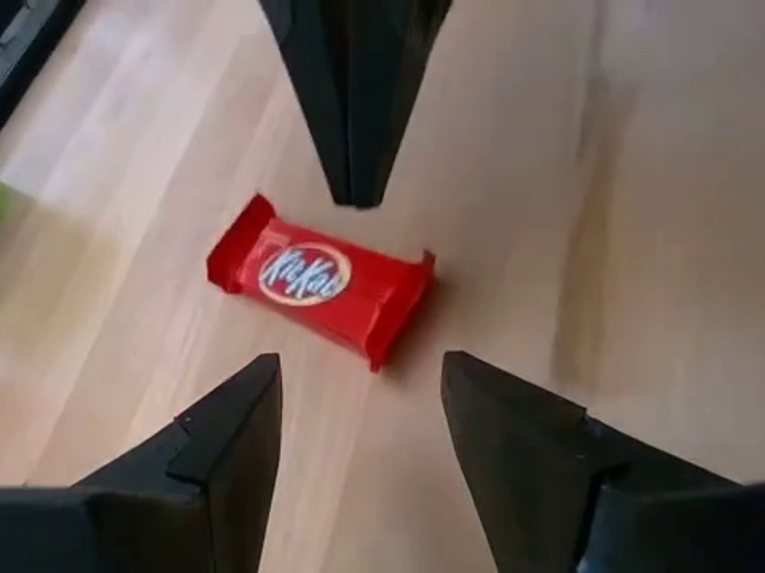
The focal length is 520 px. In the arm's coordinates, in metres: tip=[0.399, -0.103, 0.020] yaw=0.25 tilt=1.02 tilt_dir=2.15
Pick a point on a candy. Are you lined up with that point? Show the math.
Candy: pixel (341, 287)
Spot straight below the gripper: (411, 429)
Error right in the picture ≈ -0.014 m
Error up in the picture ≈ 0.043 m
Picture right, in the arm's axes = (cos(yaw), sin(yaw)) = (cos(0.25), sin(0.25)) = (0.969, 0.247)
Picture up, in the arm's axes = (-sin(yaw), cos(yaw)) = (-0.247, 0.969)
Move = error right × picture right + error up × picture up = -0.014 × (0.969, 0.247) + 0.043 × (-0.247, 0.969) = (-0.024, 0.038) m
New position = tip + move = (0.399, -0.103) + (-0.024, 0.038) = (0.375, -0.065) m
Distance to move = √((-0.024)² + 0.038²) = 0.045 m
Lined up (within 0.02 m)? 0.045 ≥ 0.02, so no
